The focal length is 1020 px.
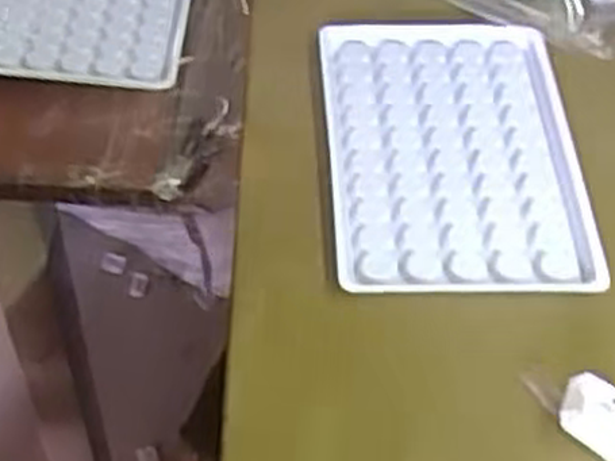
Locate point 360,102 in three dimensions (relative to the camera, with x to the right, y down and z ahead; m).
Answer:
(0.021, -0.052, 0.408)

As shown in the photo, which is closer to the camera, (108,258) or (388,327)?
(388,327)

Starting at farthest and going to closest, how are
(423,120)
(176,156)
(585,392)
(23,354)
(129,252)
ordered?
(129,252) → (23,354) → (176,156) → (423,120) → (585,392)

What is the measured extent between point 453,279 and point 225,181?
12.4 centimetres

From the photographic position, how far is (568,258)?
37.2cm

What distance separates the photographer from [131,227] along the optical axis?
1181 millimetres

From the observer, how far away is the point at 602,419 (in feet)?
1.08

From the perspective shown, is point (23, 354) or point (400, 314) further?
point (23, 354)

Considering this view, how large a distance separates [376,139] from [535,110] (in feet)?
0.22

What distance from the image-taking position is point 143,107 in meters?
0.45

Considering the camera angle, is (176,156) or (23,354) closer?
(176,156)

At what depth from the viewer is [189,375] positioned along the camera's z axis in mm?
1274

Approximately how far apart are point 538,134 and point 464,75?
41 millimetres

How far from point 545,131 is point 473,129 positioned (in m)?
0.03

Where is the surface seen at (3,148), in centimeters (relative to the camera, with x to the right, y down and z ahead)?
(-13.5, -3.6, 44.2)

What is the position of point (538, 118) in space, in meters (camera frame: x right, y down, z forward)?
(0.091, -0.045, 0.408)

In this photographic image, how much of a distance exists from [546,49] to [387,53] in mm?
65

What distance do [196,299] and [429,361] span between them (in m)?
0.90

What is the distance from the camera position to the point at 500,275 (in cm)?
36.8

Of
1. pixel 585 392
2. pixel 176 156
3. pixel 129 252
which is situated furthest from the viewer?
pixel 129 252

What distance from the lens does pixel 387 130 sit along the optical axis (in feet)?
1.31

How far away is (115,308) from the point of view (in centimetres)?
125.5

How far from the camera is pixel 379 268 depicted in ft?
1.20
